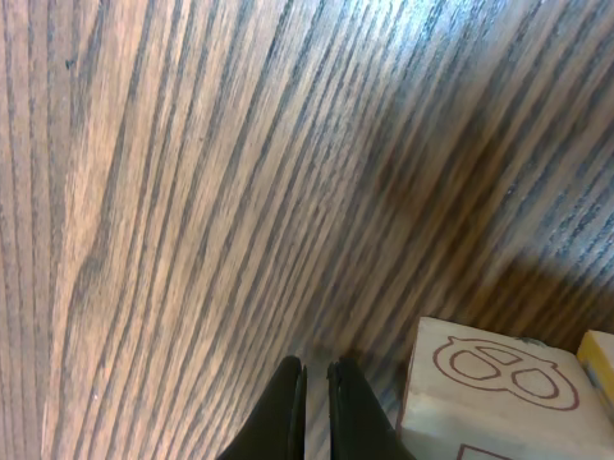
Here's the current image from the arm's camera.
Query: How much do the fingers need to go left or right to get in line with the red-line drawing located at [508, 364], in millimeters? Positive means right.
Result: 35
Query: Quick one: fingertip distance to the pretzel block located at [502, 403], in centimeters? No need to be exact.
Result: 4
